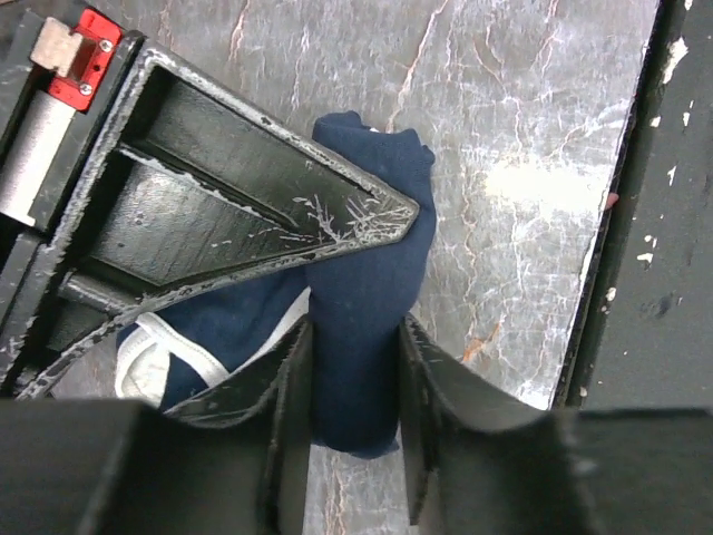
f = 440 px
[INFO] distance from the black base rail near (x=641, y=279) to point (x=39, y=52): 6.4 in
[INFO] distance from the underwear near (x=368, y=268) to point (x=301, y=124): 2.5 in
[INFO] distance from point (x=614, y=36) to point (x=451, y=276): 3.5 in
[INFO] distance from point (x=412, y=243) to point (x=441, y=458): 2.8 in
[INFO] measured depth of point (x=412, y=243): 5.3 in
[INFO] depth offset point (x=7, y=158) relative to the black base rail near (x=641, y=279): -1.6 in
